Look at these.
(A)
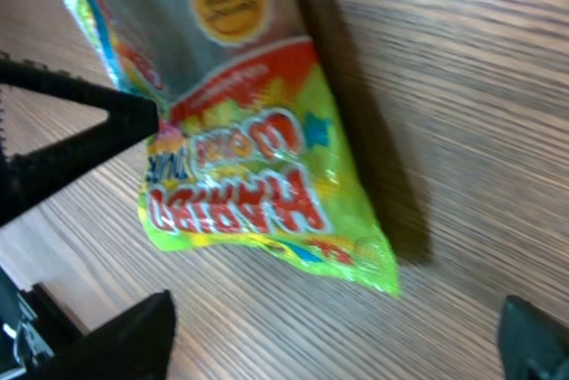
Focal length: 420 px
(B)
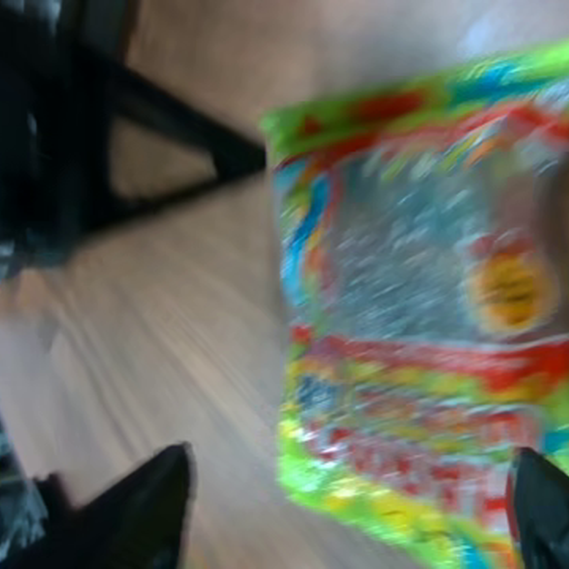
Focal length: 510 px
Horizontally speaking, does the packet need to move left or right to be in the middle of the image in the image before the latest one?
Right
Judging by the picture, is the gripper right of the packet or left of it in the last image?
Left
